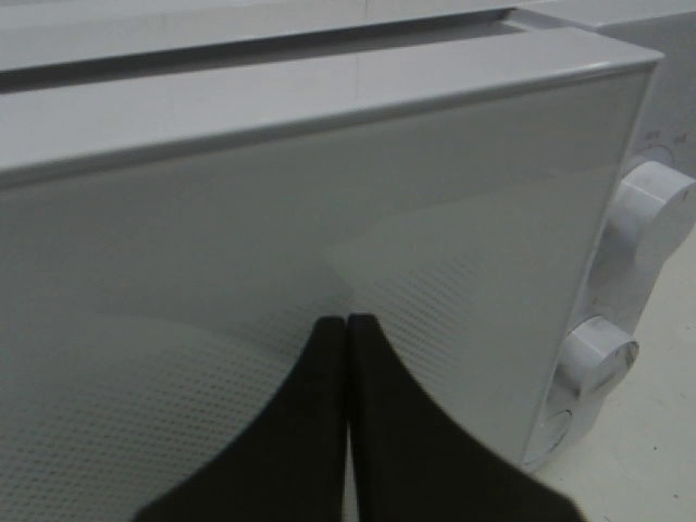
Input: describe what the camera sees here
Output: A large, pale grey boxy object with a flat top edge fills most of the view, with a fine dotted texture on its front face. Round knob-like parts stick out past its right end, above a light surface. A dark, pointed gripper shape comes up from the bottom of the frame.
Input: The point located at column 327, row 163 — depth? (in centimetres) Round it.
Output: It's roughly 10 centimetres from the lens.
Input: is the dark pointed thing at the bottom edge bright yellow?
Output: No, it's black.
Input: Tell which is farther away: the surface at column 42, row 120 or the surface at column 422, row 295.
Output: That's the surface at column 422, row 295.
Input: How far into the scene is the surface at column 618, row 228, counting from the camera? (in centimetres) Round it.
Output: Depth: 19 centimetres.
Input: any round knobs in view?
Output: Yes, there are round knob-like parts on the right side.
